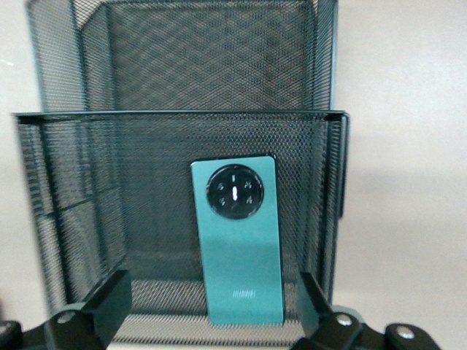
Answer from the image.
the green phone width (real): 6.9 cm
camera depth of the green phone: 24.3 cm
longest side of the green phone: 15.3 cm
